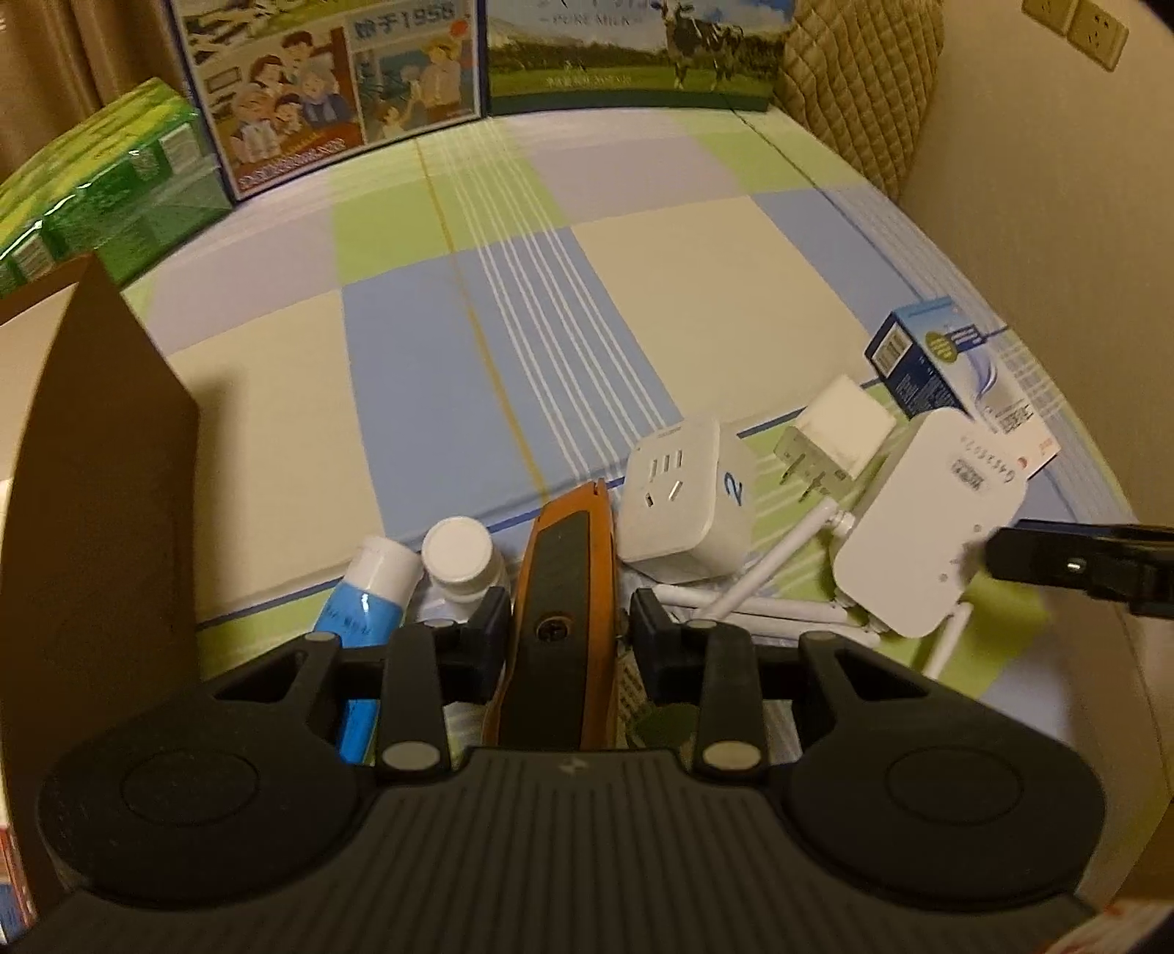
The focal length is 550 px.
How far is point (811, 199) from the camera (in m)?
0.366
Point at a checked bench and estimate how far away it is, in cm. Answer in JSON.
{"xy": [456, 366], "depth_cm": 26.8}
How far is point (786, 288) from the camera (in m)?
0.312
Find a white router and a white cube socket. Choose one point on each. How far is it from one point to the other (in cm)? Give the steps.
White router: pixel (928, 525), depth ≈ 18.0 cm
White cube socket: pixel (686, 505), depth ≈ 19.1 cm
Difference across the image ≈ 9.9 cm
Depth difference = 19.1 − 18.0 = 1.1 cm
Distance = √(difference across the image² + depth difference²) = √(9.9² + 1.1²) = 10.0 cm
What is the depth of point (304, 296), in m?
0.289
